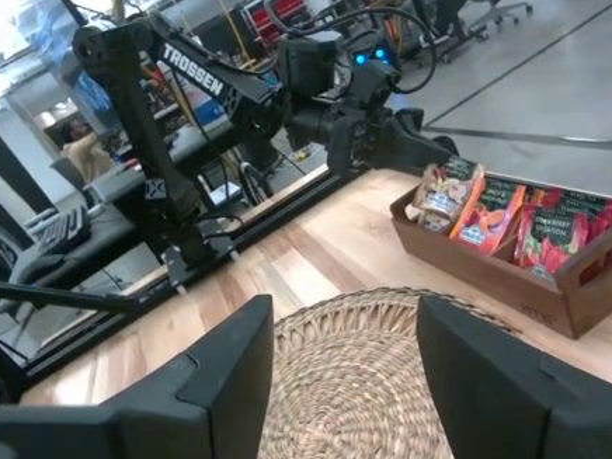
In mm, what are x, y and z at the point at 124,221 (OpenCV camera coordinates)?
(-463, -21, 1155)

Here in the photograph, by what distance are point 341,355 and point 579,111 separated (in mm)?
2634

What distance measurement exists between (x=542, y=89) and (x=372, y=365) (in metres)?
3.140

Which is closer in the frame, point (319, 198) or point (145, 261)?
point (319, 198)

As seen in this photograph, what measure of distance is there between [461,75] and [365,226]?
3.795 metres

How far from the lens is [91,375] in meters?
0.676

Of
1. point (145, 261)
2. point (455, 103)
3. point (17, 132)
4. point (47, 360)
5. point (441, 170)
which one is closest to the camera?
point (441, 170)

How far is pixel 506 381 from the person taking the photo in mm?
68

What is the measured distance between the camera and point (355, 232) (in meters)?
0.670

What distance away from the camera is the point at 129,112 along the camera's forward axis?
66.1 cm

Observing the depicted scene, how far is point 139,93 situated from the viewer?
2.157 ft

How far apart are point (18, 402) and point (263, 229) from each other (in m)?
0.483

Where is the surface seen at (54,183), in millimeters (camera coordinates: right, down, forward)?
(-2411, -443, 4315)

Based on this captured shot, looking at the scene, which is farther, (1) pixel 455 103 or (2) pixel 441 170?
(1) pixel 455 103

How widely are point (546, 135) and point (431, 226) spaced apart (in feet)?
7.589

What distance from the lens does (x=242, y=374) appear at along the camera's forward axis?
2.92 inches

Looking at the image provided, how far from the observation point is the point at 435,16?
14.624 feet

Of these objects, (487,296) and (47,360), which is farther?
(47,360)

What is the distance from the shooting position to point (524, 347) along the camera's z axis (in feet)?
0.254

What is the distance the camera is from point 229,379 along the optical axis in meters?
0.067

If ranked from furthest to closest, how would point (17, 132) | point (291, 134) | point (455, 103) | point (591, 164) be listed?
point (17, 132) > point (455, 103) > point (591, 164) > point (291, 134)

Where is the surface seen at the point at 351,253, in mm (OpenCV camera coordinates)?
(62, 33, 623)

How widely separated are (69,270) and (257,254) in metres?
0.543
